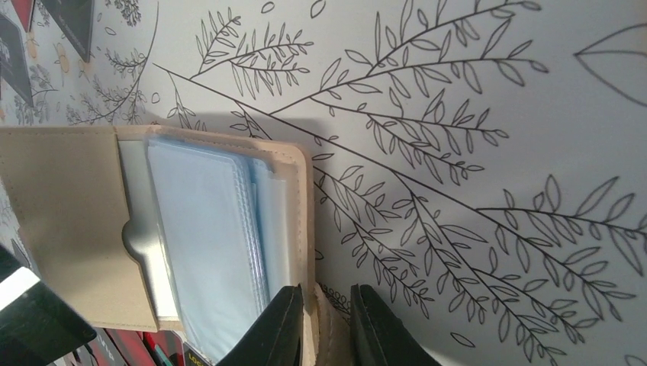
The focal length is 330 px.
| jaw tip to the black VIP card located at [77, 28] distance | 17.4 centimeters. |
